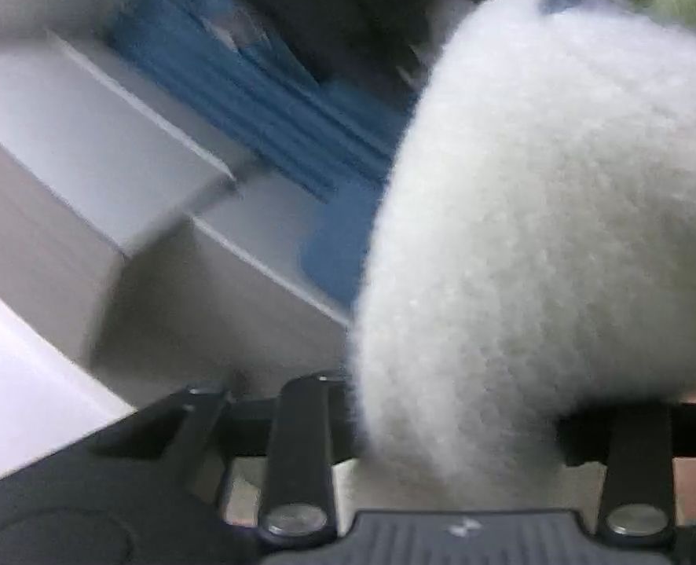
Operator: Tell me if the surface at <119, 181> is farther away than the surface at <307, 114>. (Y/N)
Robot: N.
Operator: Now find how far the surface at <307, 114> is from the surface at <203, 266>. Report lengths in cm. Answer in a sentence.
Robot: The segment joining the surface at <203, 266> and the surface at <307, 114> has a length of 91 centimetres.
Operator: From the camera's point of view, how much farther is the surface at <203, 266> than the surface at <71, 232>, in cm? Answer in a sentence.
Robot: Measured from the camera, the surface at <203, 266> sits behind the surface at <71, 232> by 37 centimetres.
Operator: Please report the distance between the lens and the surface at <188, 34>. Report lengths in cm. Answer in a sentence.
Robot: From the viewpoint of this photo, the surface at <188, 34> is 243 centimetres away.
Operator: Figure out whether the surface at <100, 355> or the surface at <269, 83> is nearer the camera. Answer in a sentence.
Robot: Of the surface at <269, 83> and the surface at <100, 355>, the lower depth value goes to the surface at <100, 355>.
